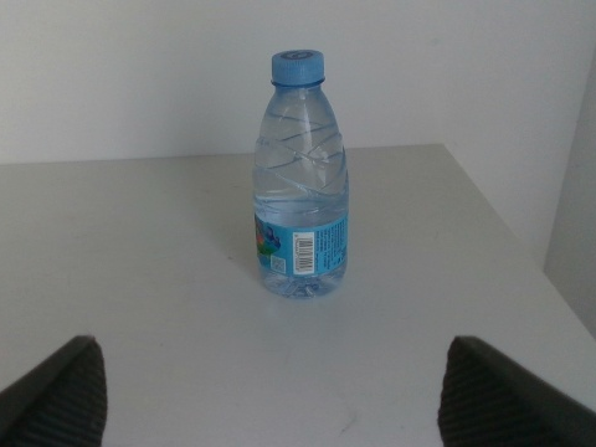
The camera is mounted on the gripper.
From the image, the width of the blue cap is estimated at 30 mm.
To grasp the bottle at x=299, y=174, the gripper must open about 62 mm.
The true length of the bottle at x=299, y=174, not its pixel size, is 167 mm.
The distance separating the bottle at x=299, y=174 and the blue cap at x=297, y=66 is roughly 67 mm.
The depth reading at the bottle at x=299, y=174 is 354 mm.
